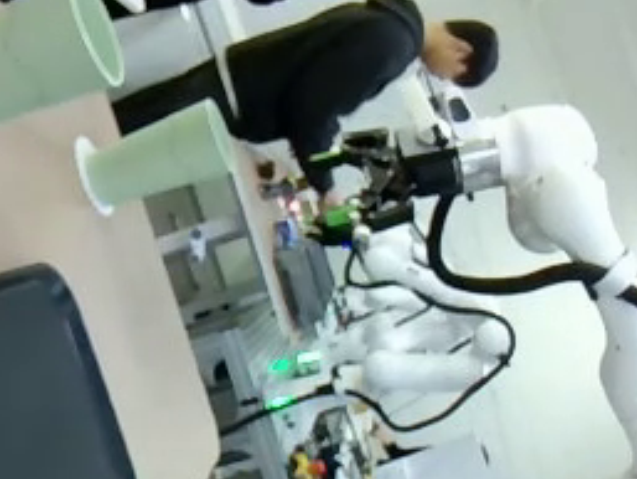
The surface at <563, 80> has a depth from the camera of 515 centimeters.
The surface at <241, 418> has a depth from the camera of 252 centimeters.
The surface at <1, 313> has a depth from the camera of 67 centimeters.
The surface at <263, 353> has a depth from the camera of 269 centimeters.
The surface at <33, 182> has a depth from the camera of 83 centimeters.
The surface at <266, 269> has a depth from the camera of 236 centimeters.
